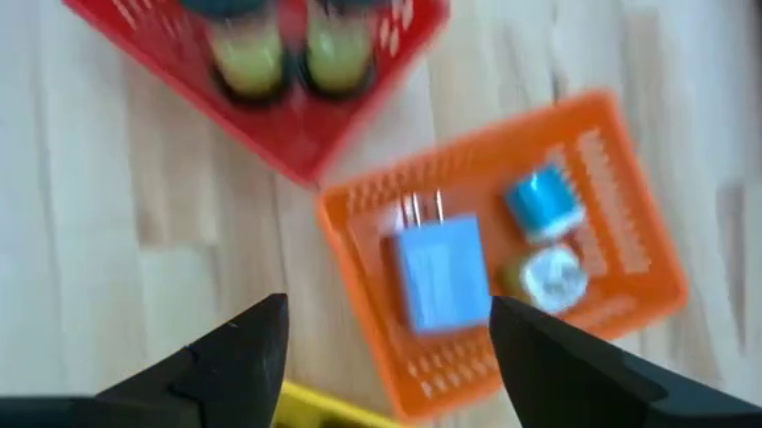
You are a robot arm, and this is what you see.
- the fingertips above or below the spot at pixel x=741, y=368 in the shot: Above
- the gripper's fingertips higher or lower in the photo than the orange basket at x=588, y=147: Lower
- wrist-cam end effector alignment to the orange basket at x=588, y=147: Right: 0.112 m, then up: 0.023 m
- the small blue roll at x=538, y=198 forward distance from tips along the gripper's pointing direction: 0.124 m
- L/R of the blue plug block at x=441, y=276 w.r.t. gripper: Right
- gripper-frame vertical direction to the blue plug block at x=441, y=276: Down
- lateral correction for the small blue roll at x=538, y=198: Right
